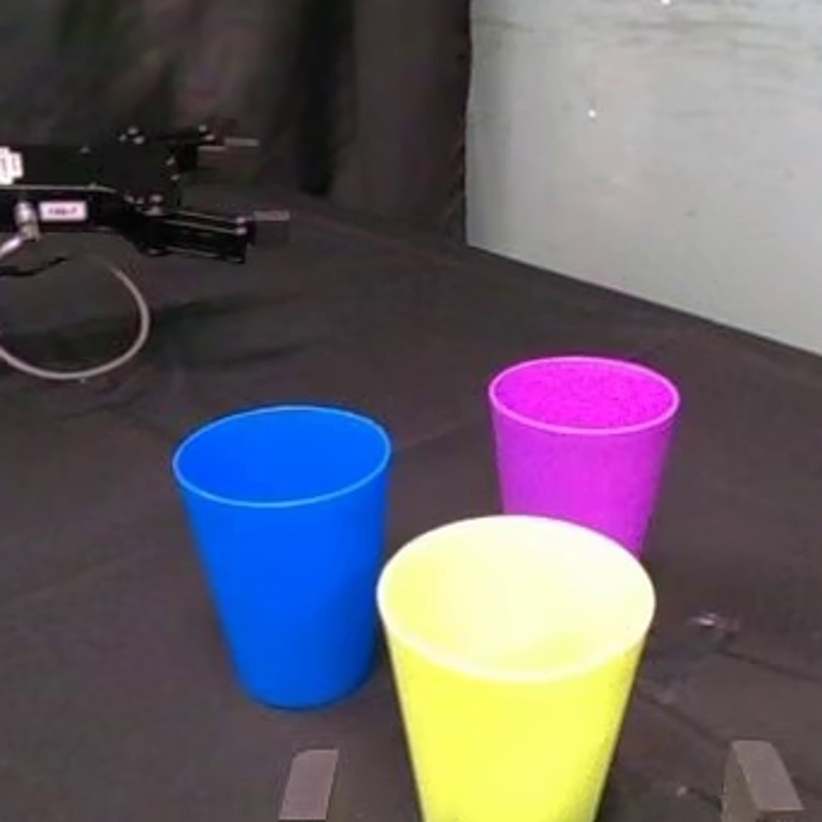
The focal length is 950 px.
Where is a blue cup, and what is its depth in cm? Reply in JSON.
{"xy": [283, 549], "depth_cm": 25.9}
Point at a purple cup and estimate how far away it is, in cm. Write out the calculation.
Position in the image: (585, 449)
Edges: (493, 423), (665, 466)
Size in the image = √((665 − 493)² + (466 − 423)²) = 177 px
Physical size ≈ 5.9 cm
Depth = focal length × physical size ÷ size in the image = 950 × 5.9 ÷ 177 = 31.7 cm
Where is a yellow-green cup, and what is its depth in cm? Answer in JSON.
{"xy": [514, 705], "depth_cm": 19.4}
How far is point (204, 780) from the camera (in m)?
0.274
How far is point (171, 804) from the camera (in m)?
0.265
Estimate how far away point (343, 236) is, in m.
0.795
